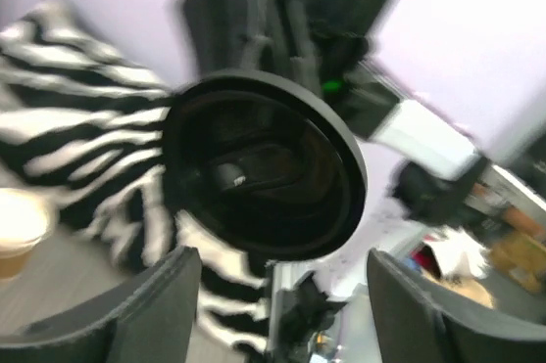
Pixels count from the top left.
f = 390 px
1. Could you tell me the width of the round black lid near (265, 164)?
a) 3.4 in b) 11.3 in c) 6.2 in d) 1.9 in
a)
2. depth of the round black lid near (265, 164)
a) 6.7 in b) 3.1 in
a)
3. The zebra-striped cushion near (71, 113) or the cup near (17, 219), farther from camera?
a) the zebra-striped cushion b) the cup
a)
